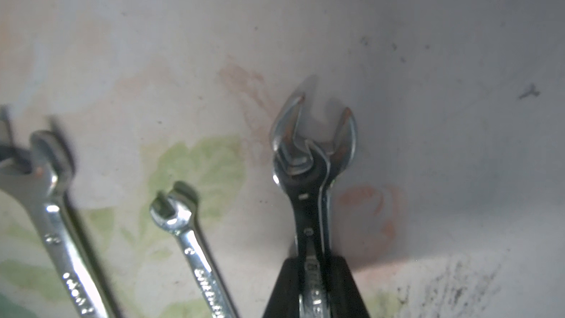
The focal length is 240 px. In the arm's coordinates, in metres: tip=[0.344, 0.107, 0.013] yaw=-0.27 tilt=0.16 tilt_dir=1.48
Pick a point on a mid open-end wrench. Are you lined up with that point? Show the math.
Mid open-end wrench: at (34, 172)
Spot straight below the gripper: (308, 265)
Gap right in the picture ≈ -0.092 m
Gap up in the picture ≈ 0.039 m
Picture right, in the arm's axes = (cos(yaw), sin(yaw)) = (cos(-0.27), sin(-0.27)) = (0.964, -0.267)
Picture up, in the arm's axes = (-sin(yaw), cos(yaw)) = (0.267, 0.964)
Move = gap right · picture right + gap up · picture up = -0.092 · (0.964, -0.267) + 0.039 · (0.267, 0.964) = (-0.078, 0.062) m
New position = tip + move = (0.344, 0.107) + (-0.078, 0.062) = (0.266, 0.169) m
Length of the move = √((-0.078)² + 0.062²) = 0.100 m
Lined up (within 0.02 m)? 0.100 ≥ 0.02, so no
